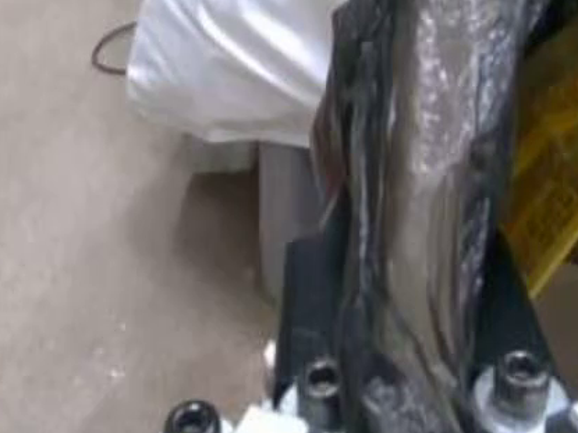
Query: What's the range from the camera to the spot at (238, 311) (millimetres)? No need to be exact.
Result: 805
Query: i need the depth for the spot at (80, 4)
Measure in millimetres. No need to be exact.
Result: 1344
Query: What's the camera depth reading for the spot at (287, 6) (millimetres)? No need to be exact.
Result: 598
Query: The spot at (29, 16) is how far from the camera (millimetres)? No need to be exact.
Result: 1313
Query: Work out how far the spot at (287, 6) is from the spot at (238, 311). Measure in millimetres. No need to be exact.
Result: 309
